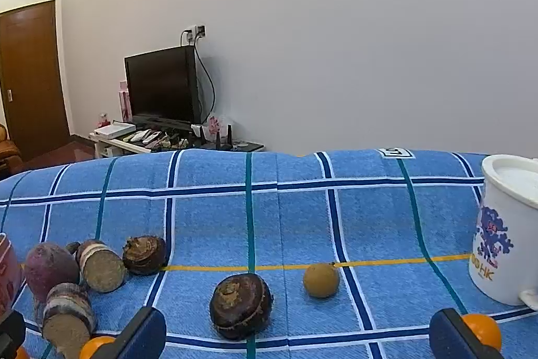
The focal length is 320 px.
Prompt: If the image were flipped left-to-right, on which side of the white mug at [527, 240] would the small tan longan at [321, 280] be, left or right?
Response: right

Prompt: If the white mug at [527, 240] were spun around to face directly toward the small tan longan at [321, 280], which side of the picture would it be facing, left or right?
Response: left

